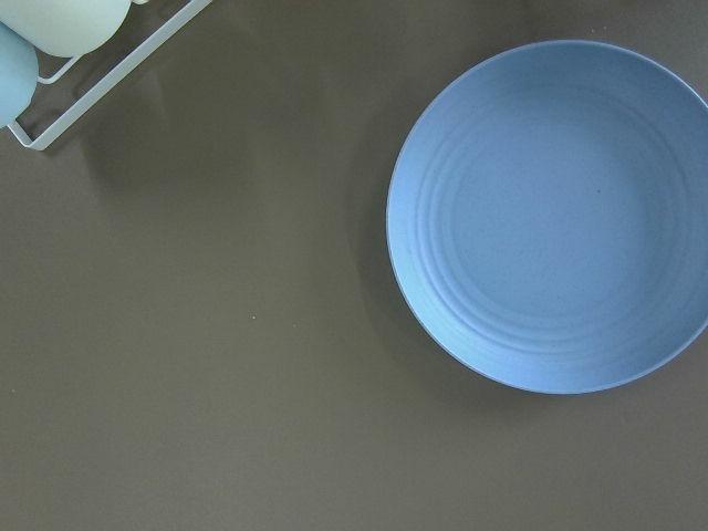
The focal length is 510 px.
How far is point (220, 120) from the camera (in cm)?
36.7
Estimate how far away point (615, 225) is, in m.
0.35
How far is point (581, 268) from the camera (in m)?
0.35
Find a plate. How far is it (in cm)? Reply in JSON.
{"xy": [553, 216], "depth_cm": 35.3}
